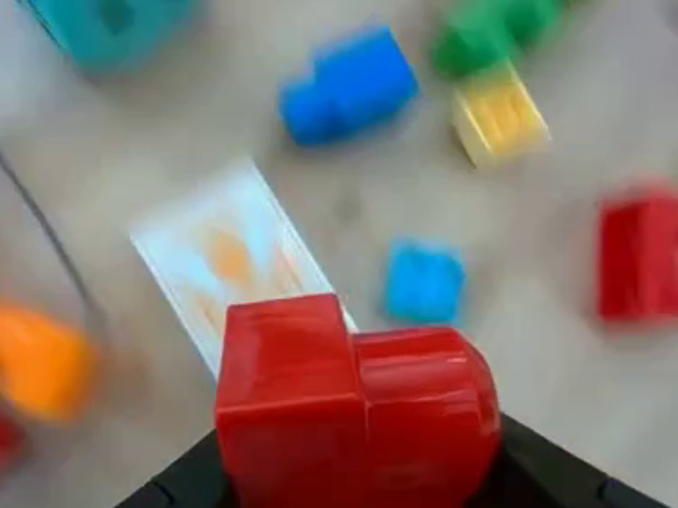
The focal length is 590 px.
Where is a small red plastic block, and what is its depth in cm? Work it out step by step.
Pixel: (650, 224)
Edge pixels: (650, 188), (650, 321)
Apparent size = 321 - 188 = 133 px
Actual size ≈ 6.2 cm
Depth = focal length · actual size / apparent size = 590 · 6.2 / 133 = 27.5 cm
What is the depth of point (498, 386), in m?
0.28
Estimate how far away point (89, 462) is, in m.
0.27
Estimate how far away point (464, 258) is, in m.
0.29
